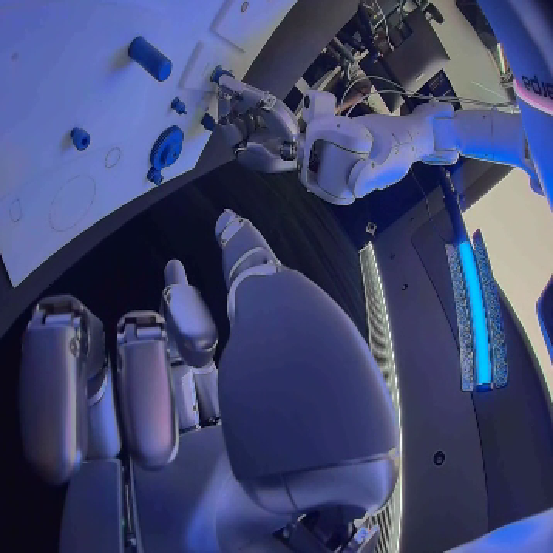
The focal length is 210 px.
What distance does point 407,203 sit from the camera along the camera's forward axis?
2.735 m

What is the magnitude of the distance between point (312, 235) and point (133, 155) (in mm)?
1722

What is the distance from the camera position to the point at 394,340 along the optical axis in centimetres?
161.6

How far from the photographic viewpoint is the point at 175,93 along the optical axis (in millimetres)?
201

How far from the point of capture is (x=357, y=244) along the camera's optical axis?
116.55 inches

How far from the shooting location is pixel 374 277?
2.369 meters

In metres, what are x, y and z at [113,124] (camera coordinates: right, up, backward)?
(-0.143, 0.120, -0.136)

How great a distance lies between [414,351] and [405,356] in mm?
79

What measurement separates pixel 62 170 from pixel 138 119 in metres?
0.092

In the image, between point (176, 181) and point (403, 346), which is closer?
point (176, 181)

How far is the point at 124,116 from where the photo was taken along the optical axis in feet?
0.474

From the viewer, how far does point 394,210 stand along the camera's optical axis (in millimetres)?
2793

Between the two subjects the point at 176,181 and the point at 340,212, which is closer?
the point at 176,181

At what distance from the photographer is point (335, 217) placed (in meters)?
2.779

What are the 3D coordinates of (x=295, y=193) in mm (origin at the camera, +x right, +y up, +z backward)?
(199, 641, -1994)

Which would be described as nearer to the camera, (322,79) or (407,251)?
(322,79)

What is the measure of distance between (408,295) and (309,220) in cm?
110.3
